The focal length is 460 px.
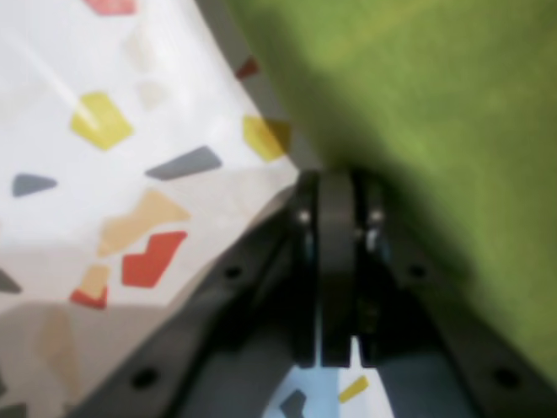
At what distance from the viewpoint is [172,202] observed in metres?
0.107

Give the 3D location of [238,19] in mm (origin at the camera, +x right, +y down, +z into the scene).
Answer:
(-9, -43, 107)

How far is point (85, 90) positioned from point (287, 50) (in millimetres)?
44

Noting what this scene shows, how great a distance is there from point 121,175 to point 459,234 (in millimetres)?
82

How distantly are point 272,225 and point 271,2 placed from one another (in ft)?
0.158

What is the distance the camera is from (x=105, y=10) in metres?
0.102

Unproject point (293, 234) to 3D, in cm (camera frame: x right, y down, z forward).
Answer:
(0.4, 0.6, 9.7)

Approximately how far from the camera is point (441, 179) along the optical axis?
11.2cm

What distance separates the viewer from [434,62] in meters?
0.115

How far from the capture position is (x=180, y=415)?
0.062 m

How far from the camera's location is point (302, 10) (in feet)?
0.335

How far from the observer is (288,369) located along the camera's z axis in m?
0.105

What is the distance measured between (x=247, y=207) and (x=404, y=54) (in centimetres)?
5.4

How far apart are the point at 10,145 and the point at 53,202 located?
0.014m

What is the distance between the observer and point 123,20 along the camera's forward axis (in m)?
0.103

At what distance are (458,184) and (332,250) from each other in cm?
4.5

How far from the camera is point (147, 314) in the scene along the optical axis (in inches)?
4.19

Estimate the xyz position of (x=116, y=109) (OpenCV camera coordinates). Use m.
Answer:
(-0.034, -0.021, 0.104)
